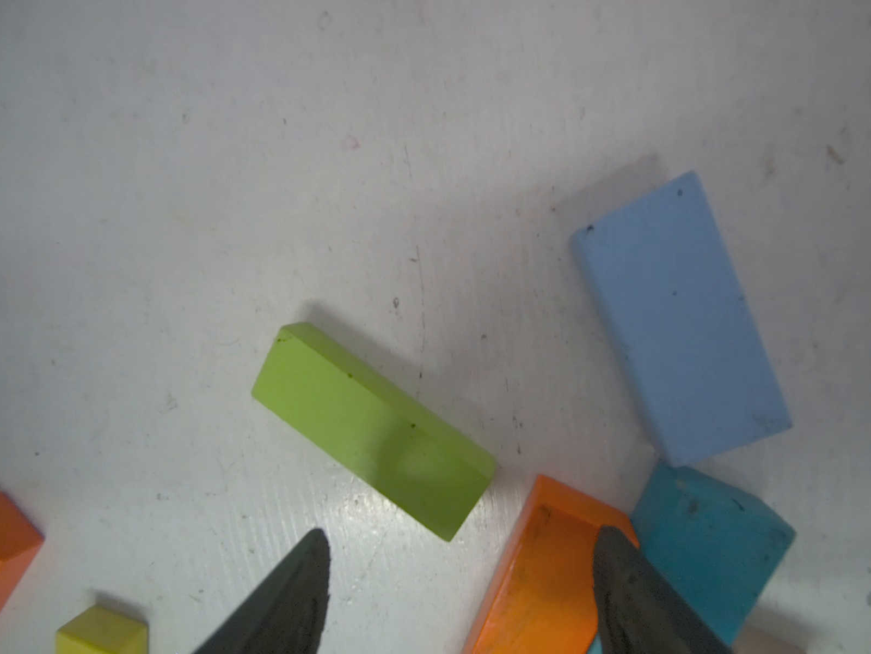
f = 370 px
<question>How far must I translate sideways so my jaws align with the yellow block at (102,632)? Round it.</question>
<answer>13 centimetres left</answer>
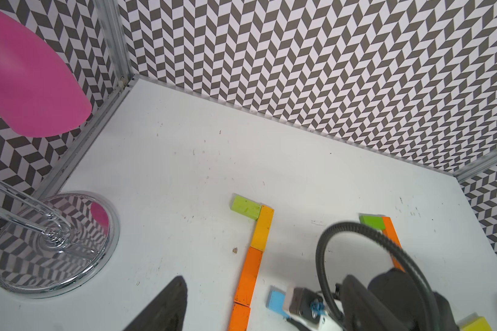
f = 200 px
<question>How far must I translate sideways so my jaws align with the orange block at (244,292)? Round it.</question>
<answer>2 centimetres left</answer>
